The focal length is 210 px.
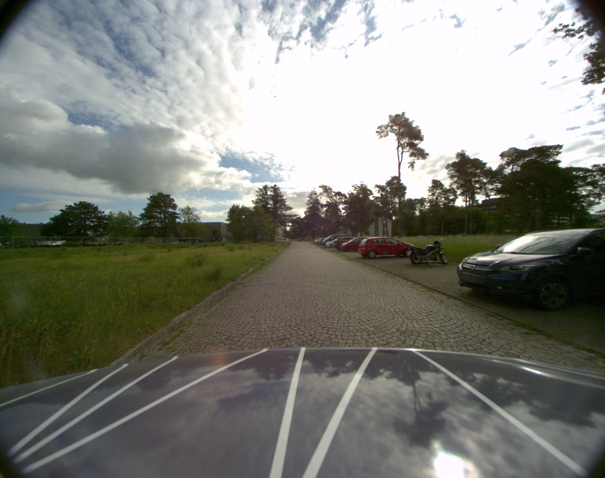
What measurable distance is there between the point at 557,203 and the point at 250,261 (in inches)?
2255

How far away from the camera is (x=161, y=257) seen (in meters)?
17.9

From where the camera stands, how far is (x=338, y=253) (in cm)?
2109

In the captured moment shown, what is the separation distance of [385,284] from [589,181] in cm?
11566

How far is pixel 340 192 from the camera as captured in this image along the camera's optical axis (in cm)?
5854

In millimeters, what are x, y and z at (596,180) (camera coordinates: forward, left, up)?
(72191, -99536, 20709)

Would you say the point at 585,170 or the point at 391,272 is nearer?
the point at 391,272

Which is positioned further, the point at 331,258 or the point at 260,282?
the point at 331,258

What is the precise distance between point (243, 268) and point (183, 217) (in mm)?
76322

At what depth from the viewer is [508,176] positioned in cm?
4854

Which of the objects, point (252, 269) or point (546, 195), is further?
point (546, 195)

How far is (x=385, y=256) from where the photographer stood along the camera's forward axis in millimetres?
14707

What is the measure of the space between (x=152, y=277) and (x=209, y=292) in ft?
10.2

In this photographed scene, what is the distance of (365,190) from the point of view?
2632 inches

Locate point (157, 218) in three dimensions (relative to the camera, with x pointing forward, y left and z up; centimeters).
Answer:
(7090, 4866, 768)

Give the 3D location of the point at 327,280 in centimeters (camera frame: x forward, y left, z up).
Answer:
(792, -88, -146)

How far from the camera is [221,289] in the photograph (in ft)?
21.1

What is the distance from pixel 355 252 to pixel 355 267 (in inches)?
431

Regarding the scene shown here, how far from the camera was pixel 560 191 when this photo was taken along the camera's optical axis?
39.4 meters

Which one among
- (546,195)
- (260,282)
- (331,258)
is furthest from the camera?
(546,195)

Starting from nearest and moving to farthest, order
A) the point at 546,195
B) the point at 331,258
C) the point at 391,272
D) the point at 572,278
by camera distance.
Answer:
the point at 572,278, the point at 391,272, the point at 331,258, the point at 546,195

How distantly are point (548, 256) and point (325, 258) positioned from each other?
11171 mm

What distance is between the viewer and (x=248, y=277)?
9305 millimetres
